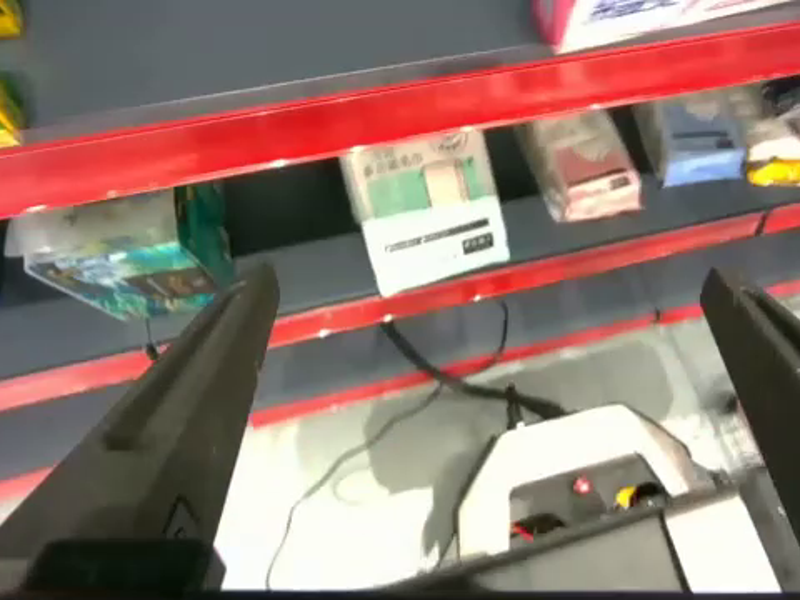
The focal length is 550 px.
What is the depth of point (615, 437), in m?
0.990
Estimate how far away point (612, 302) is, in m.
1.113
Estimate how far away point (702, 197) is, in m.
0.820
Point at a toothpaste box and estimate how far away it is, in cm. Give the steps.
Location: (689, 124)
Endpoints: (645, 149), (740, 131)
Apparent size = sqrt((740 - 645)^2 + (149 - 131)^2) = 97 px
Real size ≈ 14.8 cm
Distance = focal length * real size / apparent size = 550 * 14.8 / 97 = 83.9 cm
